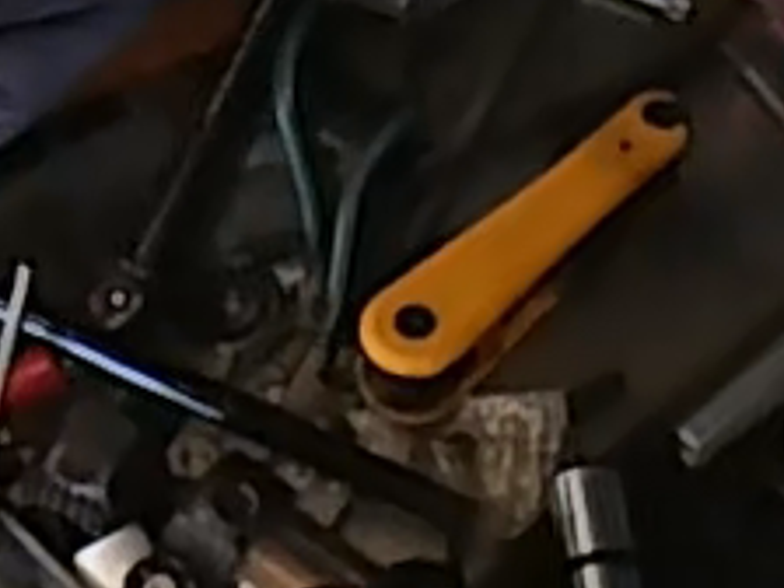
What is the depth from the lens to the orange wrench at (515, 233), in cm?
59.3
